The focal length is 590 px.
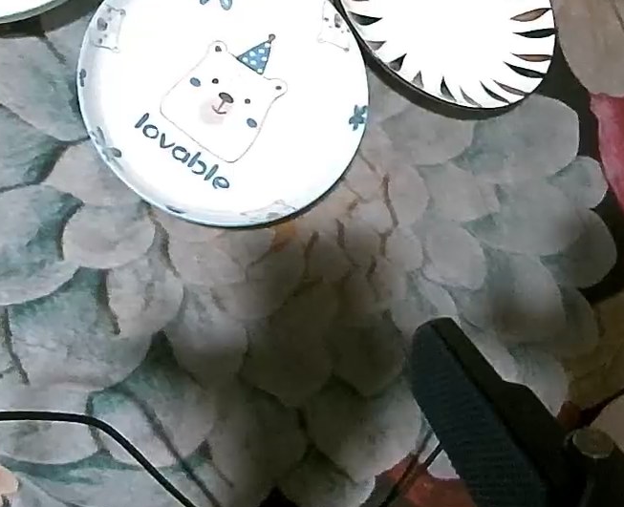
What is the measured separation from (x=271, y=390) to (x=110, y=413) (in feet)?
0.334

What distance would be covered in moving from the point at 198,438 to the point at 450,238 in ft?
0.719

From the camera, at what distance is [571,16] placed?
0.488 meters

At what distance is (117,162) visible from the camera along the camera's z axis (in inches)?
13.00

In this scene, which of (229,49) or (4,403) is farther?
(229,49)

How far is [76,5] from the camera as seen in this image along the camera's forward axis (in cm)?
35.8

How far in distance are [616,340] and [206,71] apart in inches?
15.71

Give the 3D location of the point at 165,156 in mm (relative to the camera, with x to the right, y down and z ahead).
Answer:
(-92, -61, 358)

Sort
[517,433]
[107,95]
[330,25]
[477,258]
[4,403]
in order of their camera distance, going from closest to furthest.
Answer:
1. [517,433]
2. [4,403]
3. [107,95]
4. [330,25]
5. [477,258]

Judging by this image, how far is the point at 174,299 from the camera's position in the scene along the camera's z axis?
35.7 cm

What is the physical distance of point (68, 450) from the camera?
329 mm

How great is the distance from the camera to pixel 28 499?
31.8 cm

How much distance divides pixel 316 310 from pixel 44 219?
183 mm

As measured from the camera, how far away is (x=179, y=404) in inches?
13.87

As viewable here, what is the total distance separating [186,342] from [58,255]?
96 millimetres

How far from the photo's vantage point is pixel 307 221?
389 millimetres

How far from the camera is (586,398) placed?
1.438 feet

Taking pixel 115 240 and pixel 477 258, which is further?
pixel 477 258

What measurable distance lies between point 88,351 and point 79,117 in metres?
0.152

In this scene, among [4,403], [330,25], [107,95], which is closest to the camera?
[4,403]

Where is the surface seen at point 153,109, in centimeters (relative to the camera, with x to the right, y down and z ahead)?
(-10.1, -9.2, 35.9)

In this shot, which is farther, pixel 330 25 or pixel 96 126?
pixel 330 25

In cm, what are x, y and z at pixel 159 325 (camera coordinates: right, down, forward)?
(-9.2, 4.5, 35.3)
